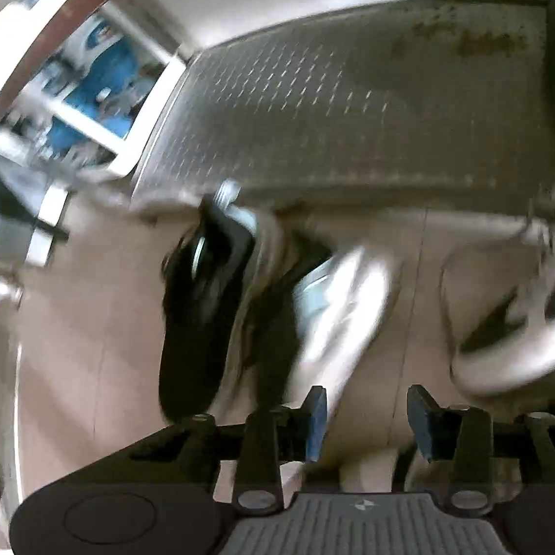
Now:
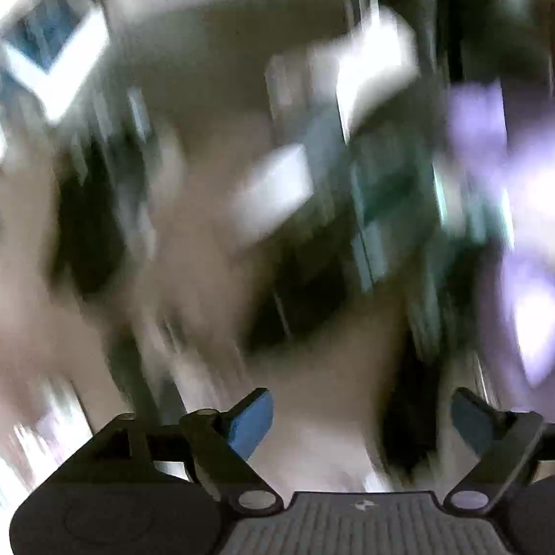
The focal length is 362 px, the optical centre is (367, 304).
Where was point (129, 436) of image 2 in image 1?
on the gripper
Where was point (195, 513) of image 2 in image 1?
on the gripper
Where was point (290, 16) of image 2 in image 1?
[530, 115]
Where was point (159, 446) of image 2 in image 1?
on the gripper
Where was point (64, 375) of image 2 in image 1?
hidden
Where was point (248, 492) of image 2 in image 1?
on the gripper
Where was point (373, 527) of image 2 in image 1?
on the gripper
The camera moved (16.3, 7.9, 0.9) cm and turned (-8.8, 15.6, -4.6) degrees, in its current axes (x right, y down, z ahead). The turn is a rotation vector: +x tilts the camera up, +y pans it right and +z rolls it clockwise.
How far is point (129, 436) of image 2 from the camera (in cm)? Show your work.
Match in image 1: it moves with the camera, so can't triangulate
Depth by eye ≈ 7.0 cm
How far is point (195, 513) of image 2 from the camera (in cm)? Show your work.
Match in image 1: it moves with the camera, so can't triangulate
Depth by eye ≈ 4.9 cm
